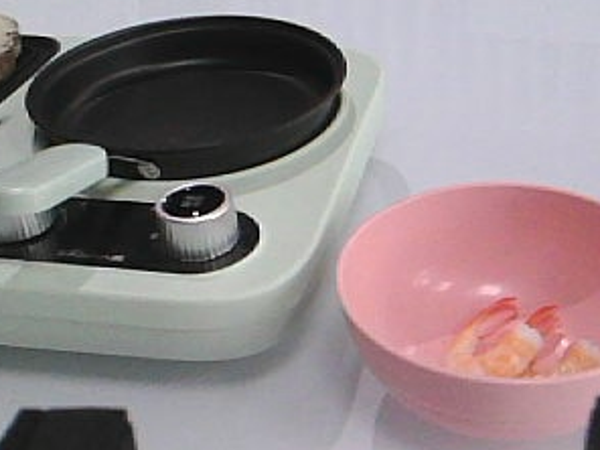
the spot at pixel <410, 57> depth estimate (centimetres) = 71.8
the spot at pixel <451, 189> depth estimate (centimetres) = 43.8
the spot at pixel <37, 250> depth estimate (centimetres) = 42.0
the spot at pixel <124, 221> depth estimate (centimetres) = 43.5
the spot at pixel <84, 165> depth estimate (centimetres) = 41.3
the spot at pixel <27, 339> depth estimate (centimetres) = 42.4
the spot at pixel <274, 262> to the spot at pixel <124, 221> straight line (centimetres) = 7.4
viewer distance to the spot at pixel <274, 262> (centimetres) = 40.4
